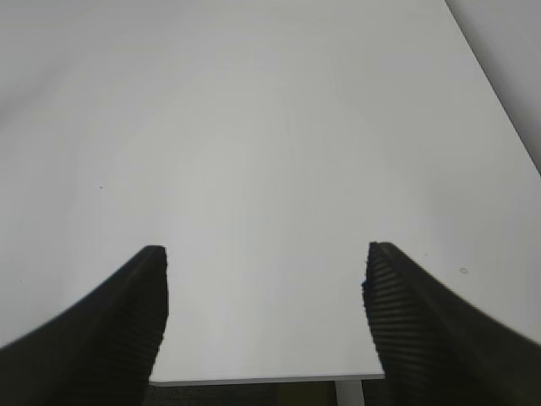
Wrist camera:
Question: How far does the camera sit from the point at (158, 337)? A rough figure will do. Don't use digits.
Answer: eleven centimetres

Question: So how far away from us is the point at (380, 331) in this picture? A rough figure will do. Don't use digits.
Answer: eleven centimetres

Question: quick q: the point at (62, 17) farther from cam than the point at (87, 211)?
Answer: yep

